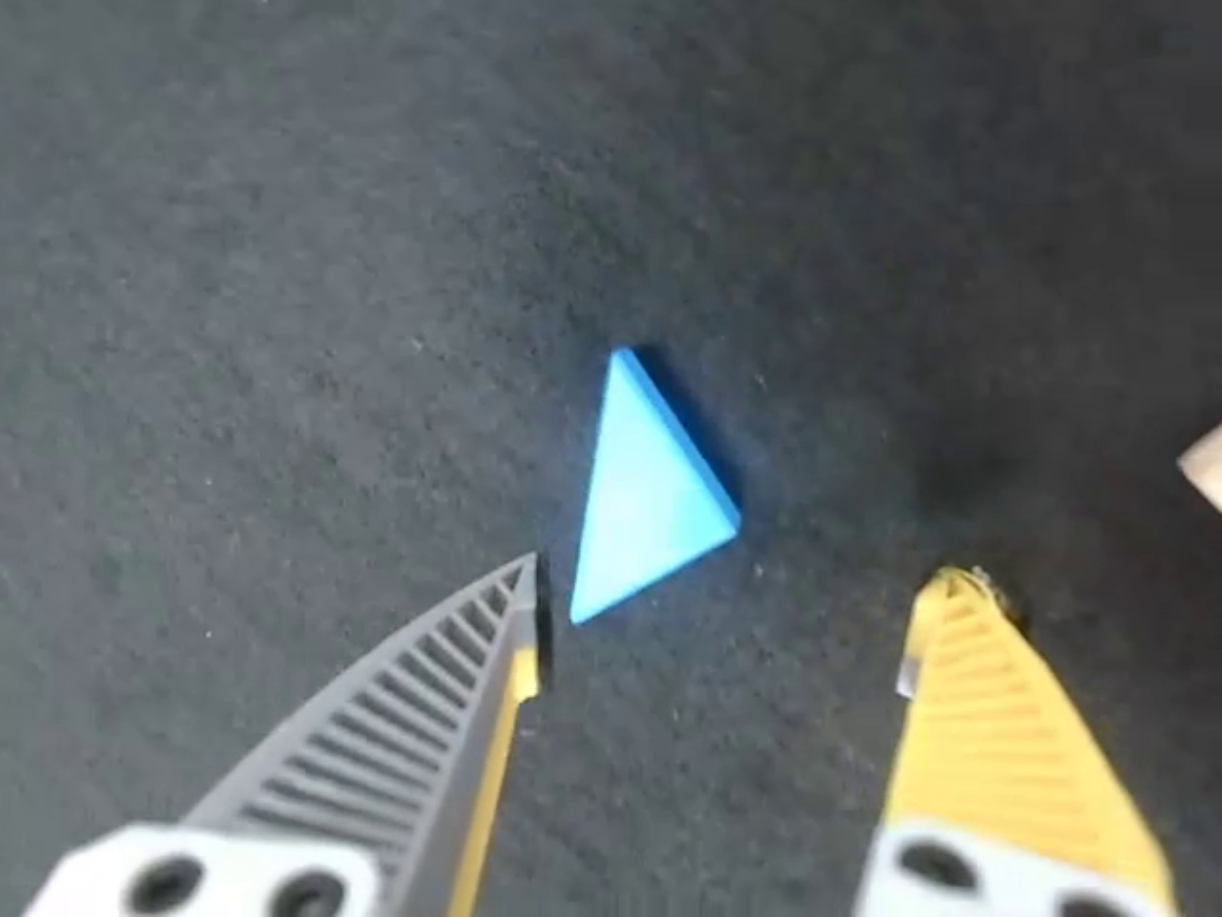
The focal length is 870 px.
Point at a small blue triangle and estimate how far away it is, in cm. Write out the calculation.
Pixel: (648, 488)
Opposite edges: (589, 482), (739, 505)
Size in pixels = sqrt((739 - 589)^2 + (505 - 482)^2) = 152 px
Physical size: about 2.4 cm
Distance from the camera = focal length * physical size / size in pixels = 870 * 2.4 / 152 = 13.7 cm
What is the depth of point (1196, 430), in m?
0.119
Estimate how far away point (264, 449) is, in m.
0.170
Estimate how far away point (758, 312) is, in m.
0.137
